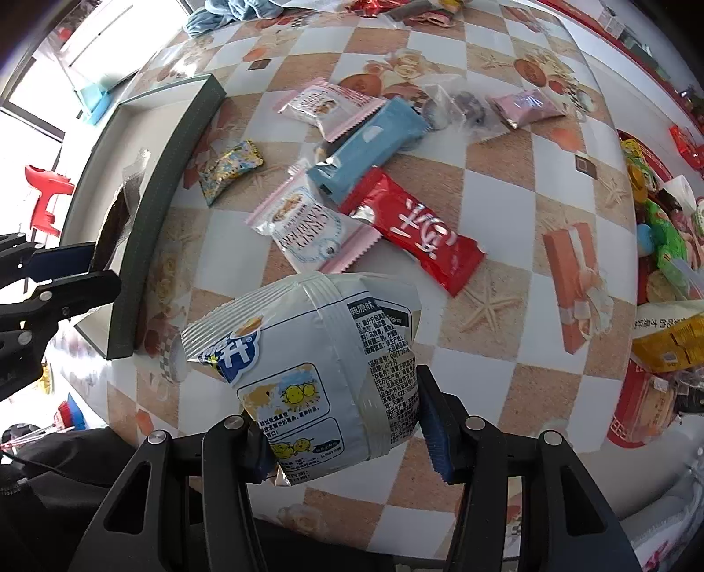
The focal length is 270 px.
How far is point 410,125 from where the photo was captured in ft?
0.540

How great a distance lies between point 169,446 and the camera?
6.1 cm

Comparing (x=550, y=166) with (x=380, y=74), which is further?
(x=380, y=74)

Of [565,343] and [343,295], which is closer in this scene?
[343,295]

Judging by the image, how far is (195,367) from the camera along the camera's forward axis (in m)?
0.188

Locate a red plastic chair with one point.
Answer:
(45,193)

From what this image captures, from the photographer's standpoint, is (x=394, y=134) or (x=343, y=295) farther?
(x=394, y=134)

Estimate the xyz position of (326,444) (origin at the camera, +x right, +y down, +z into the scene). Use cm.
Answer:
(-0.9, 4.6, 7.9)

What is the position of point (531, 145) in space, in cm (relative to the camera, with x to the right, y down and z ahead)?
(15.0, -13.2, 16.7)

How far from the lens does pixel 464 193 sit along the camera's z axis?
172mm

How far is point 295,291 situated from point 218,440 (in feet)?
0.183

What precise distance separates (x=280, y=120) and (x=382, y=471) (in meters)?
0.293

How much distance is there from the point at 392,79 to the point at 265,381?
0.254 metres

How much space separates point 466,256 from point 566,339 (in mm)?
103

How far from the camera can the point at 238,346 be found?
0.075 m

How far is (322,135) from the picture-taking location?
18.6 cm

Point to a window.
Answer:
(94,42)

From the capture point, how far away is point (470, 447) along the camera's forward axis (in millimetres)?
69

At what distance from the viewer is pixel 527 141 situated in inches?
6.58
